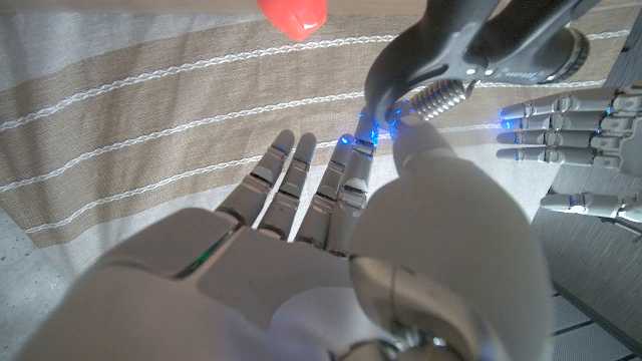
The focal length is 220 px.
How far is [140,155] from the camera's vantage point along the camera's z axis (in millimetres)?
514

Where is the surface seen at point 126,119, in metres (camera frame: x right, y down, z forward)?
(-0.422, -0.136, 0.479)

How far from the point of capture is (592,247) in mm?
1408

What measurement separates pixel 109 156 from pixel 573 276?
2479 mm

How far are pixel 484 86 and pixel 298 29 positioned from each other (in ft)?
2.058

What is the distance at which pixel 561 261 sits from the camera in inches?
61.81

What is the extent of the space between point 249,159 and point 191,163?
13.9cm

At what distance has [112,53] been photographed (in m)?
0.432

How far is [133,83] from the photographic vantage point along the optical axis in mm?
455

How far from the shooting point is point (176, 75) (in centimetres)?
46.1

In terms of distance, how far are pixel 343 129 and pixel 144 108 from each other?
0.439m

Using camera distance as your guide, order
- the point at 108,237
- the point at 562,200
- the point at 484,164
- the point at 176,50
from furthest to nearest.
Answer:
1. the point at 484,164
2. the point at 108,237
3. the point at 176,50
4. the point at 562,200

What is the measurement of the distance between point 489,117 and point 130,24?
2.831 feet

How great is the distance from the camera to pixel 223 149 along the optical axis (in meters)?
0.545

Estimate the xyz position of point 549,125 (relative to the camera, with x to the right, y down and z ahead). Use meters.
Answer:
(0.266, -0.069, 0.267)

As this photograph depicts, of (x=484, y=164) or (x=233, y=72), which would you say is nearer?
(x=233, y=72)

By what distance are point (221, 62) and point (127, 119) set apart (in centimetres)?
23.1

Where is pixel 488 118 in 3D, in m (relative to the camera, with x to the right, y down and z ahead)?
(0.466, -0.184, 0.641)

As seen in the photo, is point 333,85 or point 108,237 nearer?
point 333,85

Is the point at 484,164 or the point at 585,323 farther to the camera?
the point at 585,323

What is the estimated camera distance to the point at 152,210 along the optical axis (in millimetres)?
575

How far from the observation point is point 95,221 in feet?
1.839

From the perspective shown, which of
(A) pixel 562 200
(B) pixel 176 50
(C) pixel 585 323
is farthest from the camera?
(C) pixel 585 323
